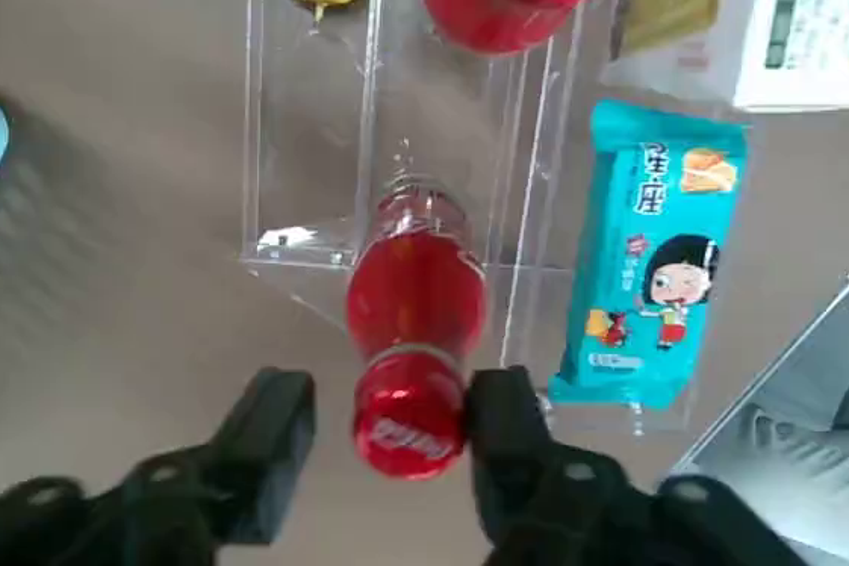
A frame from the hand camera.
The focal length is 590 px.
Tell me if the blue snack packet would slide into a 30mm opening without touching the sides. No
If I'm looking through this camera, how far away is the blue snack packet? Around 204mm
